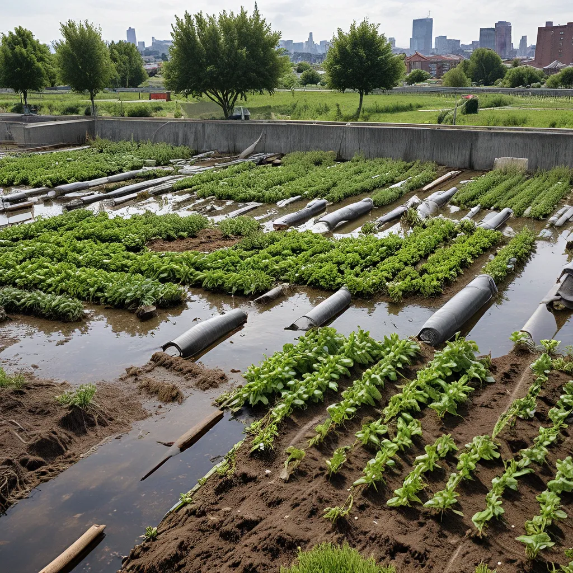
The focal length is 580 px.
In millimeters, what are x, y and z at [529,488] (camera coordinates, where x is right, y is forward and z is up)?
(2360, 5586, -1958)

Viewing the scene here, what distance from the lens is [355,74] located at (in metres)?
29.6

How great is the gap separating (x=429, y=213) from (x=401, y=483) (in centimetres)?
1118

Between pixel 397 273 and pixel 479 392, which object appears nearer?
pixel 479 392

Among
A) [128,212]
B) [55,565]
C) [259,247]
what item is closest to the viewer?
[55,565]

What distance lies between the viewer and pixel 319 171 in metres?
20.6

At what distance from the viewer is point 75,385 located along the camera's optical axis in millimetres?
8055

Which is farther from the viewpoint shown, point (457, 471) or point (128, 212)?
point (128, 212)

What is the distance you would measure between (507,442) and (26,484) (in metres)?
5.24

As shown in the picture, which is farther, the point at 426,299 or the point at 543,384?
the point at 426,299

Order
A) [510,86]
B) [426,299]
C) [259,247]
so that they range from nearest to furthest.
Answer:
[426,299] < [259,247] < [510,86]

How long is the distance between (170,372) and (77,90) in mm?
28729

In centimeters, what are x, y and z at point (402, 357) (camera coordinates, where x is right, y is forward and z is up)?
(158, 786, -97)

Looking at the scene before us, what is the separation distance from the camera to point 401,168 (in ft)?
67.7

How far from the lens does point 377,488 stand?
560 centimetres

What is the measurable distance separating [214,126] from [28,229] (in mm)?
13552

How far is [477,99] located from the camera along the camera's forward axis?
114 ft

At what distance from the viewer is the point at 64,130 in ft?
98.9

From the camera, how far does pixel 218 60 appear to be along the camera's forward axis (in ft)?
90.6

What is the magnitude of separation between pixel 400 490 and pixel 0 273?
978 centimetres

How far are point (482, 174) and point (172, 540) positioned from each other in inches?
712

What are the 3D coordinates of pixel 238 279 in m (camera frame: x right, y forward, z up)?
(-0.95, 11.24, 0.14)

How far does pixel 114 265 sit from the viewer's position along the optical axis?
12.1 meters
